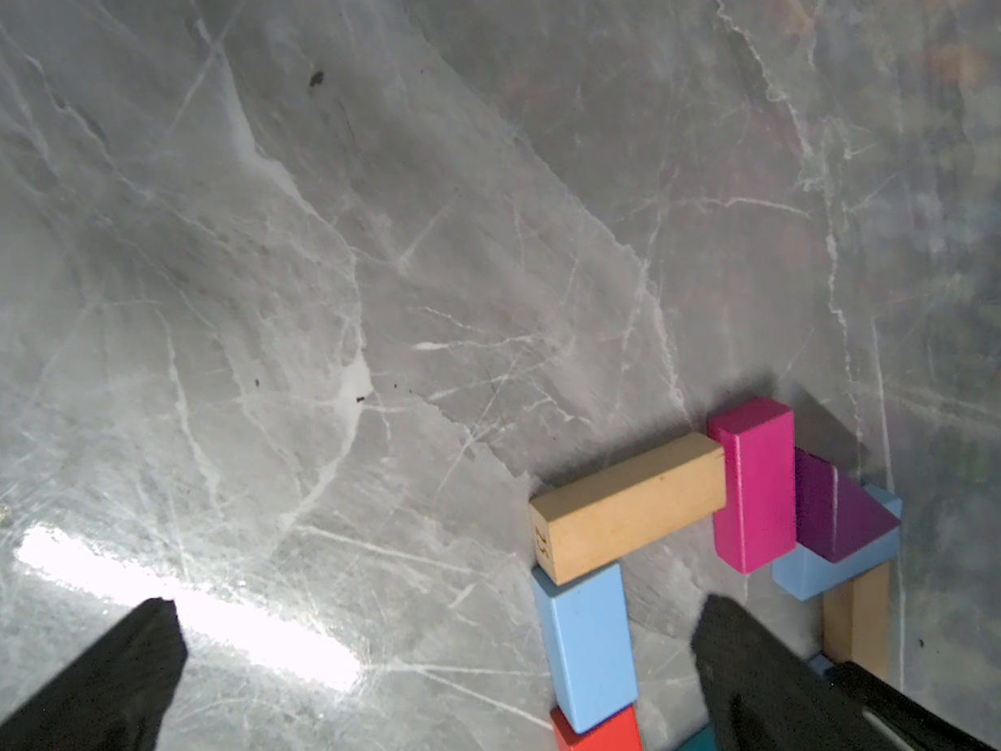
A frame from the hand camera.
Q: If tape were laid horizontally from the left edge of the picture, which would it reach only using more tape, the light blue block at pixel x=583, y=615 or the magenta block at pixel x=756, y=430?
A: the magenta block
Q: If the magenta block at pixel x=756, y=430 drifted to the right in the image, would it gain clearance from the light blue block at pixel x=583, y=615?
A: yes
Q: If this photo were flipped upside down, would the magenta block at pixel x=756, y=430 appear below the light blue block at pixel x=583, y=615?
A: yes
